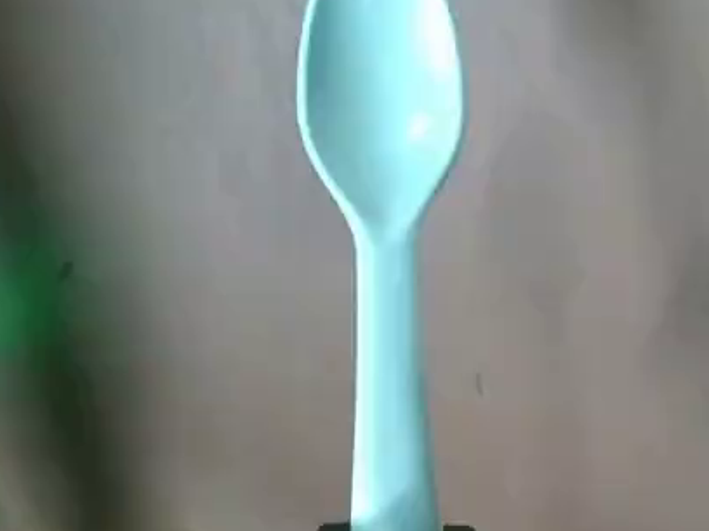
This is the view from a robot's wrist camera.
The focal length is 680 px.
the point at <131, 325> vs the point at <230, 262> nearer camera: point at <230, 262>
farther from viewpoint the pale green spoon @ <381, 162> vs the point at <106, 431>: point at <106, 431>
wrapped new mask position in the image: no wrapped new mask in view
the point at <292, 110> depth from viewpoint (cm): 22
